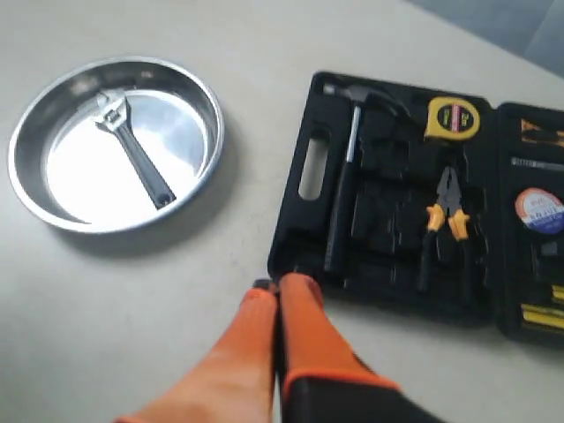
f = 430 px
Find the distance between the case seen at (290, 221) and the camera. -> 17.2 in
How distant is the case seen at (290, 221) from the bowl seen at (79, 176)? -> 9.7 in
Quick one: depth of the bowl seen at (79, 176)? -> 19.3 in
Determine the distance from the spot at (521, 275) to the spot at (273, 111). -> 12.6 in
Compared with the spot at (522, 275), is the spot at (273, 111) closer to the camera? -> no
